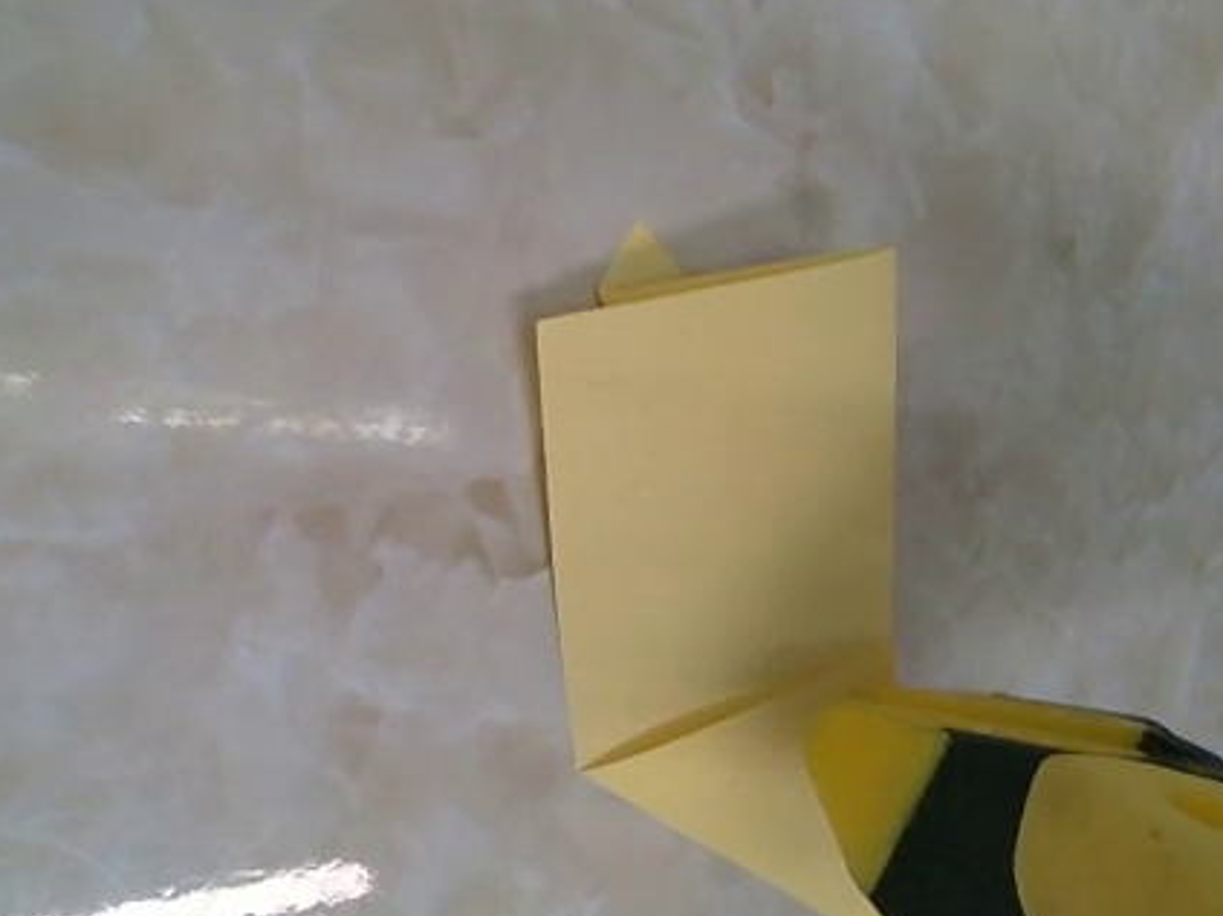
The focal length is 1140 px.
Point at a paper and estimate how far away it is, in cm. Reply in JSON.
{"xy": [715, 408], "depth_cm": 25.0}
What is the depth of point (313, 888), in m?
0.201
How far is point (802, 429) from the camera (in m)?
0.265
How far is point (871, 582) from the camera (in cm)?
28.5
